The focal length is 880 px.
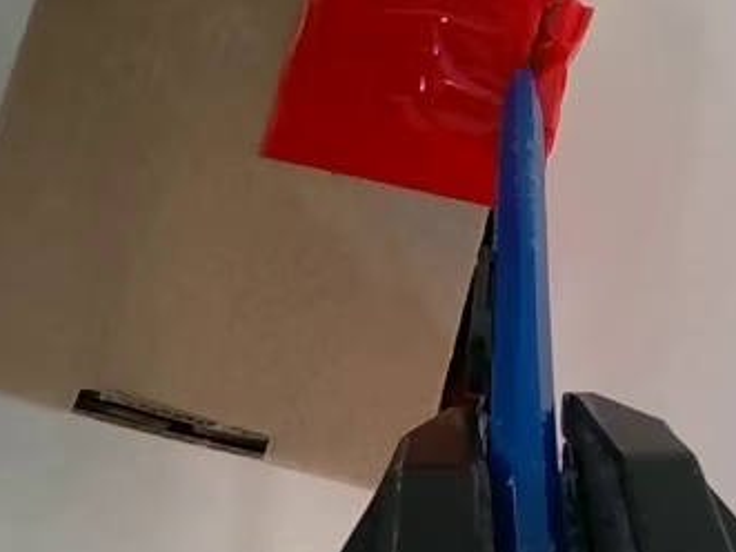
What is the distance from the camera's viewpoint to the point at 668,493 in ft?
0.222

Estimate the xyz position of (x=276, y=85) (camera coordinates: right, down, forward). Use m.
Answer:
(-0.013, -0.027, 0.133)

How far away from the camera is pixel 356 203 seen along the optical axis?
0.129 metres

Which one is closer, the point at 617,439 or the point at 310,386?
the point at 617,439

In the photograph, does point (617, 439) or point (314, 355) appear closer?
point (617, 439)

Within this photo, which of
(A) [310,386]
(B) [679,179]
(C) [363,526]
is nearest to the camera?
(C) [363,526]

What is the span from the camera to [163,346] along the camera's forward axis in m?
0.128

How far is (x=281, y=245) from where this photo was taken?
0.129 meters

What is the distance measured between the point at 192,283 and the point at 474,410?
55 mm

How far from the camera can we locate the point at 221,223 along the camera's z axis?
0.130m

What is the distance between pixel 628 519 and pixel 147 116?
0.095 meters

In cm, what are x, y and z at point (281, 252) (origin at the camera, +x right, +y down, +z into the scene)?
(-1.2, -0.3, 12.9)

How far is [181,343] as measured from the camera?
128mm

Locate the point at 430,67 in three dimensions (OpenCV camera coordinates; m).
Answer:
(0.009, -0.030, 0.131)

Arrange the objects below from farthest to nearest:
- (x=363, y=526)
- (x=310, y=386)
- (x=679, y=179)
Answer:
(x=679, y=179) > (x=310, y=386) > (x=363, y=526)

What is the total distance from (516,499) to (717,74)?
0.174 meters

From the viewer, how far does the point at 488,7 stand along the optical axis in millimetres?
133

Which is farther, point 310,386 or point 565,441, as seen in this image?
point 310,386

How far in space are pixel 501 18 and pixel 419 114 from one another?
0.76 inches

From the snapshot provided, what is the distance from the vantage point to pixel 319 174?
5.12 inches

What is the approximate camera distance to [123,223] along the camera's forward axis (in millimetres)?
131

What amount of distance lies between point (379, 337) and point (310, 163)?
0.027 m
